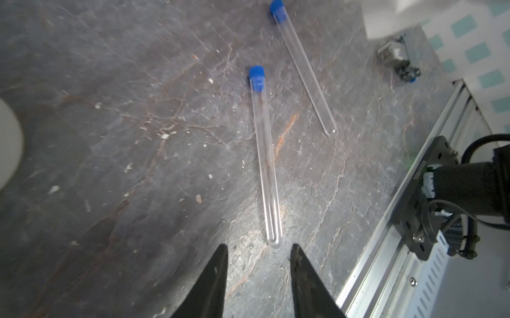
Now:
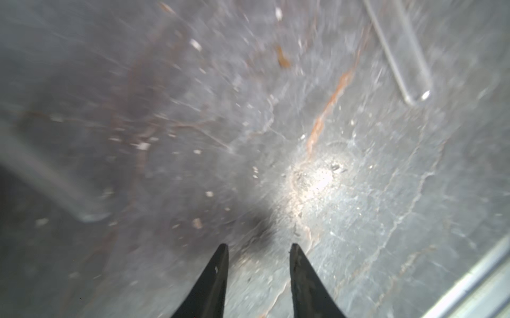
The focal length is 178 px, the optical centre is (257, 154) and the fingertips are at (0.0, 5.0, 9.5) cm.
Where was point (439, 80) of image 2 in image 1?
[339, 125]
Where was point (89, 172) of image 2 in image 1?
[116, 150]
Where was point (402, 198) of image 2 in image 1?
[328, 189]
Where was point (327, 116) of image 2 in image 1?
[286, 135]
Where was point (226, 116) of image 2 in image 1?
[226, 125]
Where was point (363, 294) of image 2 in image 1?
[312, 258]
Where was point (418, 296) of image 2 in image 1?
[345, 259]
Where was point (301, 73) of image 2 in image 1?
[271, 108]
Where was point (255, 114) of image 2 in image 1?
[245, 127]
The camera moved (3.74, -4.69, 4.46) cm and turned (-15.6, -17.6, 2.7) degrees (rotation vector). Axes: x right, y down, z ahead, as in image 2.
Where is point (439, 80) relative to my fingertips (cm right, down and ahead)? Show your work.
Same point in image 1: (339, 125)
Lens distortion: small
With the camera's turn undone = (339, 125) rotated by (15.6, 17.6, -2.7) degrees = (431, 50)
Parallax in y = 50 - 80 = -30 px
Pixels from centre = 50 - 154 = -104 px
Depth = (focal length * move down - pixels from centre * move ahead) / parallax = (178 * (-4.69) - (-104) * 4.46) / (-30) = (-834.82 - (-463.84)) / (-30) = -370.98 / (-30) = 12.4 cm
Right of the camera ≈ 12.7 cm
Down from the camera ≈ -4.8 cm
Offset = (right, down, depth) - fingertips = (12.7, -4.8, 12.4) - (0.0, 5.0, 9.5) = (12.7, -9.8, 2.9) cm
Would closing now pinch that exact spot? no
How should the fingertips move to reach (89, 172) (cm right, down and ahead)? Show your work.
Same point in image 1: (116, 150)
Lens distortion: small
With the camera's turn undone = (116, 150) rotated by (15.6, 17.6, -2.7) degrees = (185, 109)
Parallax in x = 185 - 89 = 96 px
Pixels from centre = 185 - 257 = -72 px
Depth = (focal length * move right - pixels from centre * move ahead) / parallax = (178 * 3.74 - (-72) * 4.46) / 96 = (665.72 - (-321.12)) / 96 = 986.84 / 96 = 10.3 cm
Right of the camera = (x - centre x) * depth / focal length = (89 - 257) * 10.3 / 178 = -9.7 cm
Down from the camera = (y - centre y) * depth / focal length = (172 - 154) * 10.3 / 178 = 1.0 cm
Offset = (right, down, depth) - fingertips = (-9.7, 1.0, 10.3) - (0.0, 5.0, 9.5) = (-9.7, -4.0, 0.8) cm
Would closing now pinch that exact spot? no
